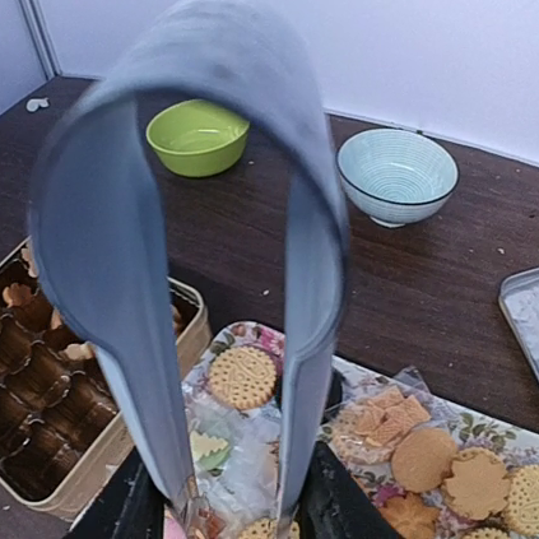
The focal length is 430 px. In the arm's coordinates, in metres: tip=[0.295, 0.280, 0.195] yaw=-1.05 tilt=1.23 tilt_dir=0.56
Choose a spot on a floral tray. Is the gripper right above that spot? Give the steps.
Floral tray: pixel (241, 487)
Where the gripper would land: (269, 538)
Gap right in the picture ≈ -0.015 m
Gap up in the picture ≈ 0.033 m
Picture right, in the arm's axes = (cos(yaw), sin(yaw)) = (cos(-1.05), sin(-1.05)) = (0.498, -0.867)
Picture up, in the arm's axes = (-sin(yaw), cos(yaw)) = (0.867, 0.498)
Move = gap right × picture right + gap up × picture up = -0.015 × (0.498, -0.867) + 0.033 × (0.867, 0.498) = (0.021, 0.029) m
Target = tip + move = (0.295, 0.280) + (0.021, 0.029) = (0.316, 0.309) m
Distance to move = √(0.021² + 0.029²) = 0.036 m
Lined up (within 0.02 m)? 0.036 ≥ 0.02, so no
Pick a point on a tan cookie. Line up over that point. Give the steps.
Tan cookie: pixel (423, 456)
Where the gripper would land: (269, 538)
Gap right in the picture ≈ 0.099 m
Gap up in the picture ≈ 0.036 m
Picture right, in the arm's axes = (cos(yaw), sin(yaw)) = (cos(-1.05), sin(-1.05)) = (0.498, -0.867)
Picture up, in the arm's axes = (-sin(yaw), cos(yaw)) = (0.867, 0.498)
Move = gap right × picture right + gap up × picture up = 0.099 × (0.498, -0.867) + 0.036 × (0.867, 0.498) = (0.081, -0.068) m
Target = tip + move = (0.295, 0.280) + (0.081, -0.068) = (0.376, 0.212) m
Distance to move = √(0.081² + (-0.068)²) = 0.106 m
Lined up before the move (within 0.02 m)? 0.106 ≥ 0.02, so no
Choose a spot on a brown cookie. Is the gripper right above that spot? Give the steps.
Brown cookie: pixel (477, 491)
Where the gripper would land: (269, 538)
Gap right in the picture ≈ 0.128 m
Gap up in the picture ≈ 0.005 m
Picture right, in the arm's axes = (cos(yaw), sin(yaw)) = (cos(-1.05), sin(-1.05)) = (0.498, -0.867)
Picture up, in the arm's axes = (-sin(yaw), cos(yaw)) = (0.867, 0.498)
Move = gap right × picture right + gap up × picture up = 0.128 × (0.498, -0.867) + 0.005 × (0.867, 0.498) = (0.068, -0.108) m
Target = tip + move = (0.295, 0.280) + (0.068, -0.108) = (0.363, 0.172) m
Distance to move = √(0.068² + (-0.108)²) = 0.128 m
Lined up (within 0.02 m)? 0.128 ≥ 0.02, so no
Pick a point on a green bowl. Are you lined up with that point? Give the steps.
Green bowl: pixel (196, 136)
Where the gripper would land: (269, 538)
Gap right in the picture ≈ -0.054 m
Gap up in the picture ≈ 0.411 m
Picture right, in the arm's axes = (cos(yaw), sin(yaw)) = (cos(-1.05), sin(-1.05)) = (0.498, -0.867)
Picture up, in the arm's axes = (-sin(yaw), cos(yaw)) = (0.867, 0.498)
Move = gap right × picture right + gap up × picture up = -0.054 × (0.498, -0.867) + 0.411 × (0.867, 0.498) = (0.329, 0.251) m
Target = tip + move = (0.295, 0.280) + (0.329, 0.251) = (0.624, 0.531) m
Distance to move = √(0.329² + 0.251²) = 0.414 m
Lined up (within 0.02 m)? 0.414 ≥ 0.02, so no
